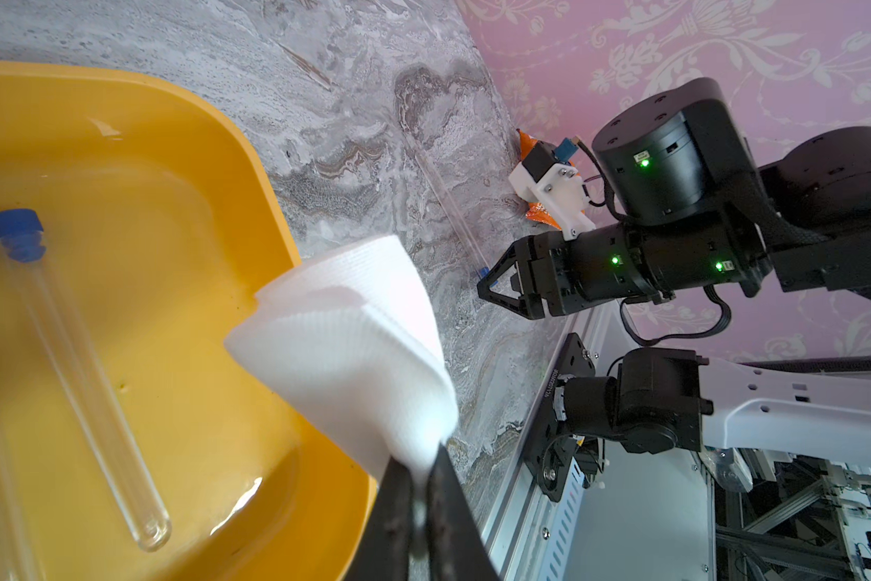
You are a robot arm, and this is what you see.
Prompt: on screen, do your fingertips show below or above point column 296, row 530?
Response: above

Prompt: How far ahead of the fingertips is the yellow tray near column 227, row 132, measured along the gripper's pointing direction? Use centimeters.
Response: 12.9

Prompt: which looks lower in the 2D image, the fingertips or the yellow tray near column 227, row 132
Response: the fingertips

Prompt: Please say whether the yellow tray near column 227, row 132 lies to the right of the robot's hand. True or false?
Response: false

